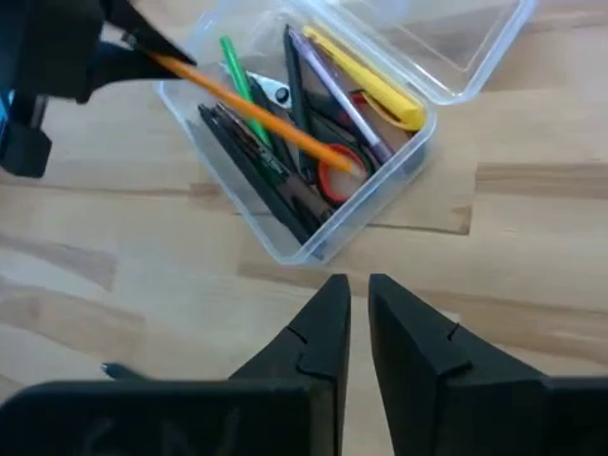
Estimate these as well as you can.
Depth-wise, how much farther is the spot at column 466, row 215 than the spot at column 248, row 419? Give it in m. 0.197
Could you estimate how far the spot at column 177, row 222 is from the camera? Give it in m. 0.343
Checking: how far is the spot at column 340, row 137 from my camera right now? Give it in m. 0.272
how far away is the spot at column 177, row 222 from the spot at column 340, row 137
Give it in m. 0.155
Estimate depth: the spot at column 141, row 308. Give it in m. 0.341
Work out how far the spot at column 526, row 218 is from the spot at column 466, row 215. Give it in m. 0.031
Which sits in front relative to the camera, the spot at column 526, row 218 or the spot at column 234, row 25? spot at column 526, row 218
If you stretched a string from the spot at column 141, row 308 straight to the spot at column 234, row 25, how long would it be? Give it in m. 0.254
